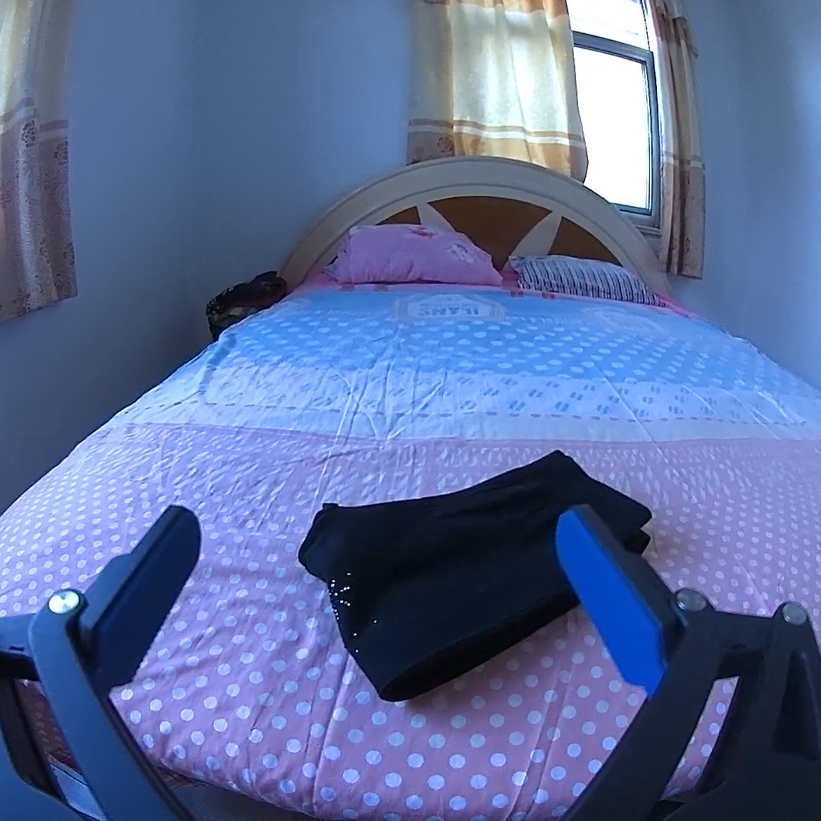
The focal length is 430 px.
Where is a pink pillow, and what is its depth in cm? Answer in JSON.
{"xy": [417, 255], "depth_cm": 153.4}
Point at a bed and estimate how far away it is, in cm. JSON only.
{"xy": [248, 702], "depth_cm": 22.4}
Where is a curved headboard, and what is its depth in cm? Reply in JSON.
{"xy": [494, 188], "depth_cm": 178.3}
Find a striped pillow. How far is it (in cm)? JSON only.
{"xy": [586, 279], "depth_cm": 158.8}
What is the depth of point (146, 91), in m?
1.365
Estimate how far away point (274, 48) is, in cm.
165.3
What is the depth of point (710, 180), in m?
1.574
